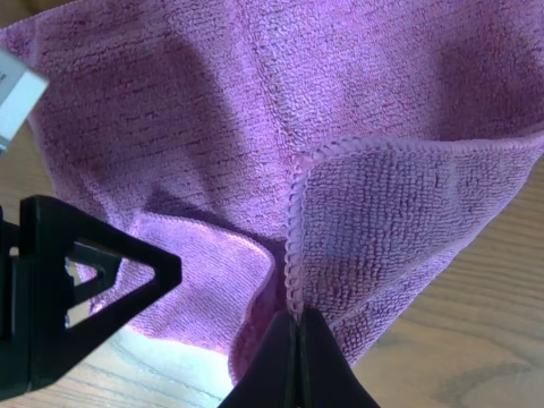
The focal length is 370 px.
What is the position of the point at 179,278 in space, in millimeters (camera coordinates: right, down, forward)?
(-47, 38, 190)

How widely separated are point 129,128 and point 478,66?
0.621 feet

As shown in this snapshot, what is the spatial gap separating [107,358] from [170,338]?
0.062 meters

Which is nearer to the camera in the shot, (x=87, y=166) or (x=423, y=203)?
(x=423, y=203)

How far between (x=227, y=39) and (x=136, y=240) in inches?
4.47

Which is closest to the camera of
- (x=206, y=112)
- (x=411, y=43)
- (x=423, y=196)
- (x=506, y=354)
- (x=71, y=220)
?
(x=423, y=196)

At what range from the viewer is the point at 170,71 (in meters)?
0.204

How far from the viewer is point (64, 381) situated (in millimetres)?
280

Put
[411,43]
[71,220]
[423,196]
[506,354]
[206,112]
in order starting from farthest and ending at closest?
[506,354] > [206,112] > [411,43] > [71,220] > [423,196]

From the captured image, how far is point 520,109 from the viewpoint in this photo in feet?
0.574

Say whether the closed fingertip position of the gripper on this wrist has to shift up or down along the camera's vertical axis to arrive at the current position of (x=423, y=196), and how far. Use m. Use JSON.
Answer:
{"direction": "up", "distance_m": 0.037}

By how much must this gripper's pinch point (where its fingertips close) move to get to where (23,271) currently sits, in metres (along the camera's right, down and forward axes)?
(-0.089, -0.012, 0.033)

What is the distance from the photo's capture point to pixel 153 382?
0.269m

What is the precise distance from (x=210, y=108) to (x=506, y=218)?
7.10 inches

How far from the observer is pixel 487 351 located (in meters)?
0.226

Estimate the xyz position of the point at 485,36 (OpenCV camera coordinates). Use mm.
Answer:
(105, -82, 173)

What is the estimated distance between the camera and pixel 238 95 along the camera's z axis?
19.9 cm

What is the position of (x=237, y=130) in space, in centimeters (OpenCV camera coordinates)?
(-1.9, -4.0, 20.2)

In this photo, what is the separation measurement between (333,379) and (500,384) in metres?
0.236

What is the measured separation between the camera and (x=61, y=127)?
0.215 m

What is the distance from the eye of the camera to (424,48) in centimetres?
18.2

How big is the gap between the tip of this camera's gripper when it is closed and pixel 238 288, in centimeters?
12.9

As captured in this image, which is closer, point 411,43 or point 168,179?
point 411,43

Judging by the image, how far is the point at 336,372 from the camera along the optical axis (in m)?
0.063

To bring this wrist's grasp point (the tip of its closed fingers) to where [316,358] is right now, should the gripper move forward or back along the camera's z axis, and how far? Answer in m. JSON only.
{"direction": "back", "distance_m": 0.028}

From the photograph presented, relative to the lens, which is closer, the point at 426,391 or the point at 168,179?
the point at 168,179

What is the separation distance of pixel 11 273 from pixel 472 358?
0.821ft
